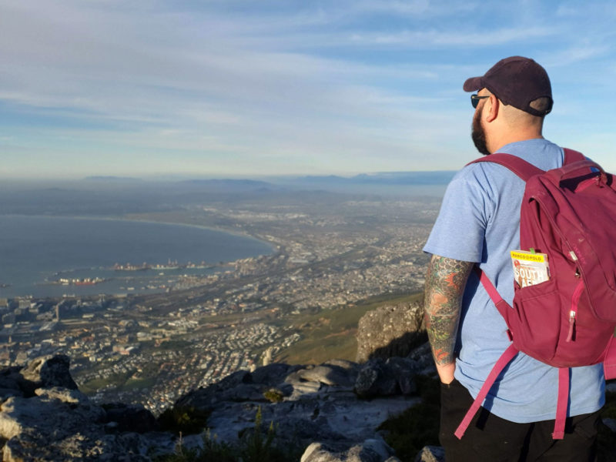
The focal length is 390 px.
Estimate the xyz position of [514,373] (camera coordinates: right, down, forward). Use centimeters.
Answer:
(121, 83, 230)

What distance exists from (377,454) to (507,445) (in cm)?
306

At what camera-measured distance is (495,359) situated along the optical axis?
7.58 ft

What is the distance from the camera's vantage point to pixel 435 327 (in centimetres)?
246

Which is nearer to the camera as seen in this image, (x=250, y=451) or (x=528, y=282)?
(x=528, y=282)

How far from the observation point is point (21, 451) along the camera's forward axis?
4.69 meters

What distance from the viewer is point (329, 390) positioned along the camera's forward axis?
12.1m

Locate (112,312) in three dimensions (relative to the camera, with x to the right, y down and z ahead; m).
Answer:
(-28.36, 11.80, 57.12)

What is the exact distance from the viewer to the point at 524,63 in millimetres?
2320

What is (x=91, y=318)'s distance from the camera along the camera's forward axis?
176 ft

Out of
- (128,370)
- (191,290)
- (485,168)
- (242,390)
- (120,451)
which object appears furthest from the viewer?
(191,290)

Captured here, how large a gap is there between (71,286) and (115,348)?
47631 mm

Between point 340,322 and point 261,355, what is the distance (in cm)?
1050

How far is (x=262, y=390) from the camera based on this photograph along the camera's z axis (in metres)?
12.3

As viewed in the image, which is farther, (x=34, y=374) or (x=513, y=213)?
(x=34, y=374)

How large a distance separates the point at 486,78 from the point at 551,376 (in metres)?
1.81

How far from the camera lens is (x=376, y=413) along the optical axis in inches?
394

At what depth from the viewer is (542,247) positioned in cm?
200

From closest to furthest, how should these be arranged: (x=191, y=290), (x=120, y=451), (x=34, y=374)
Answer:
1. (x=120, y=451)
2. (x=34, y=374)
3. (x=191, y=290)

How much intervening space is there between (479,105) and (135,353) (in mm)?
42943

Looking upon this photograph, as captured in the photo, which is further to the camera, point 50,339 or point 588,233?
point 50,339

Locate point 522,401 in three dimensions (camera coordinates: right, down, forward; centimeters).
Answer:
(127, 101, 232)

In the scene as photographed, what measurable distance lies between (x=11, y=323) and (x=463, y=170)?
63.3 meters
